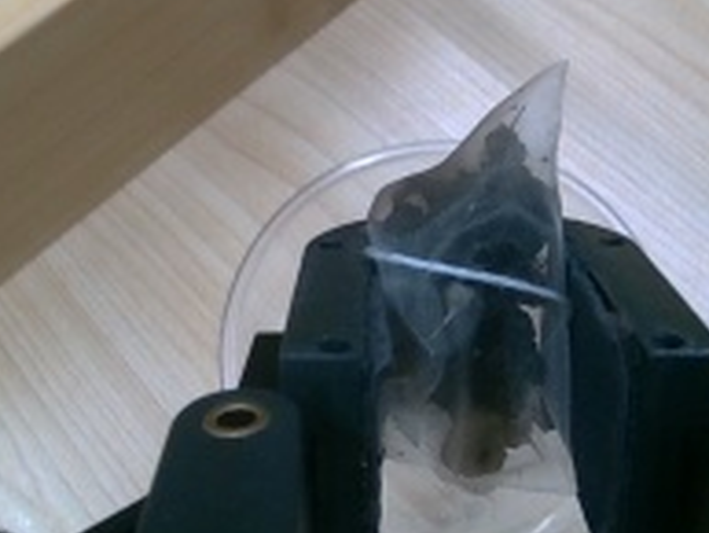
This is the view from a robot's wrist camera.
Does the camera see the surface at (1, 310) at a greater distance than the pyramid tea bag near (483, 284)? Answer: Yep
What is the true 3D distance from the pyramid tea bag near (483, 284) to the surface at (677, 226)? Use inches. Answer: 6.3 in
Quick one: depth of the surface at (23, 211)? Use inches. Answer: 8.4 in
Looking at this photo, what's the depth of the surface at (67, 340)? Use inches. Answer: 8.8 in
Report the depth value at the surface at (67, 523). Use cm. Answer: 20.8 cm
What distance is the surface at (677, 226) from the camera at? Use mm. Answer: 229 mm
